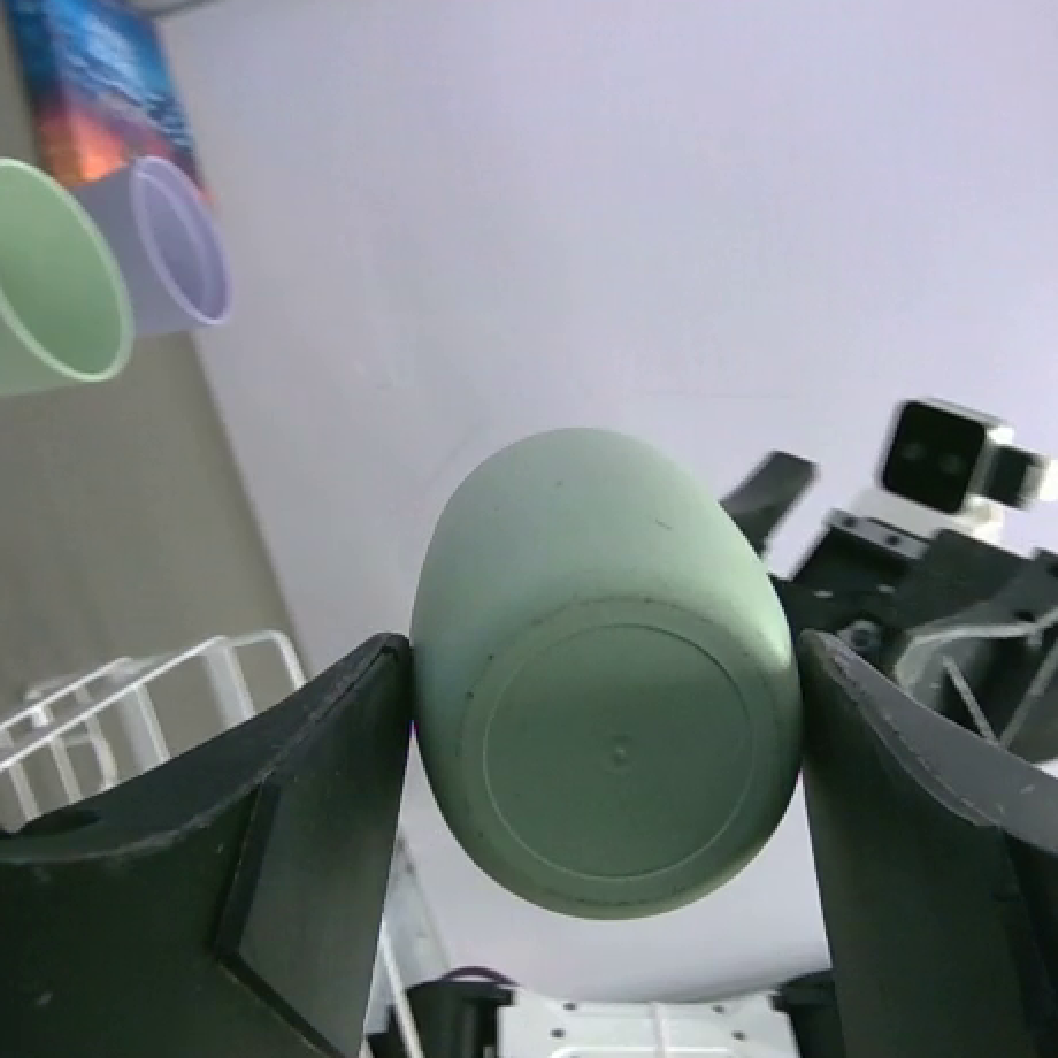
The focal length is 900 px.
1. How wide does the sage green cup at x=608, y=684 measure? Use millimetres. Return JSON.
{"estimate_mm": 52}
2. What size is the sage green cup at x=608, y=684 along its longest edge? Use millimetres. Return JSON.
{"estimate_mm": 79}
